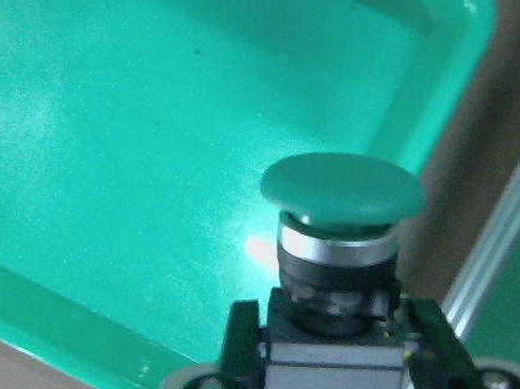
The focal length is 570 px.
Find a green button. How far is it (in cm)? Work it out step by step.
Pixel: (350, 195)
Opposite edges: (264, 195), (422, 195)
Apparent size = 422 - 264 = 158 px
Physical size: about 3.8 cm
Depth = focal length * physical size / apparent size = 570 * 3.8 / 158 = 13.7 cm
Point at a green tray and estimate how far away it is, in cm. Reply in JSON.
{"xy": [143, 17], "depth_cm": 26.9}
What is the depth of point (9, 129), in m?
0.28
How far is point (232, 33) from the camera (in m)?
0.27
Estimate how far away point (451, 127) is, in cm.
26.7
